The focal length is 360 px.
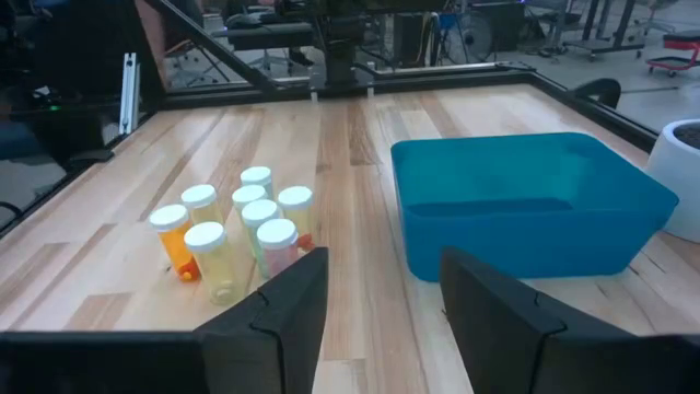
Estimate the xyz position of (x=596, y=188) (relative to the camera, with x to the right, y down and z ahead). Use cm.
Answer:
(21.1, -0.9, 30.5)

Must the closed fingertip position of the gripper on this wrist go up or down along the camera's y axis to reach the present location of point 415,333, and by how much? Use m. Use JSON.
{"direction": "down", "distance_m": 0.072}

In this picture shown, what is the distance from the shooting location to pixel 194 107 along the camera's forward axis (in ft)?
2.290

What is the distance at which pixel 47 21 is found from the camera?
68.0 cm

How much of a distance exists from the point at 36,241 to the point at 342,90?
1.660 ft

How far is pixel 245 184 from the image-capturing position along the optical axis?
306 mm

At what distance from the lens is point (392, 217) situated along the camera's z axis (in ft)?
1.155

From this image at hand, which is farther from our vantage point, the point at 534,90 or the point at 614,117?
the point at 534,90

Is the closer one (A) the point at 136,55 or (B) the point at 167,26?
(A) the point at 136,55

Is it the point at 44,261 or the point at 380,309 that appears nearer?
the point at 380,309

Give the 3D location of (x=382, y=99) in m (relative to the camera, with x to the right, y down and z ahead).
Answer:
(0.055, -0.189, 0.673)

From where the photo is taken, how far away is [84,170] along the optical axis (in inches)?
19.25

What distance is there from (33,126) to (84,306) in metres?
0.594

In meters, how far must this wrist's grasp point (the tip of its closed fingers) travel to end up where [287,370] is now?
0.052

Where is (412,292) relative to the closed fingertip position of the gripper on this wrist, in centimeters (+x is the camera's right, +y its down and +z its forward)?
(3.5, 5.3, 16.2)

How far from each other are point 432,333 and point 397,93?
0.544 m

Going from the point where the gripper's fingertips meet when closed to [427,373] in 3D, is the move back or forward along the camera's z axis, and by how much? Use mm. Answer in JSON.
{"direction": "forward", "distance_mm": 107}

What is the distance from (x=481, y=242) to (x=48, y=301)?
340 millimetres

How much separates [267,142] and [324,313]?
18.12 inches

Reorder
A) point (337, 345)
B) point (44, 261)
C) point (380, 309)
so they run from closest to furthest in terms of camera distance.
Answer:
point (337, 345) < point (380, 309) < point (44, 261)

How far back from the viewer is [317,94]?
0.690m

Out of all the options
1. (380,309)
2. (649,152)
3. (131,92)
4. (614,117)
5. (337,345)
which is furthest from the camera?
(131,92)

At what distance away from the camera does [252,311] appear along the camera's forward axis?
2.58 inches

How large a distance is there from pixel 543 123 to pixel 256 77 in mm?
530

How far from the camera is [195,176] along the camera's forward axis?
1.474ft

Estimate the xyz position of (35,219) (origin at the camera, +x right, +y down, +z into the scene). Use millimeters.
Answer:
(-349, 22, 387)

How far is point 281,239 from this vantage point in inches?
9.28
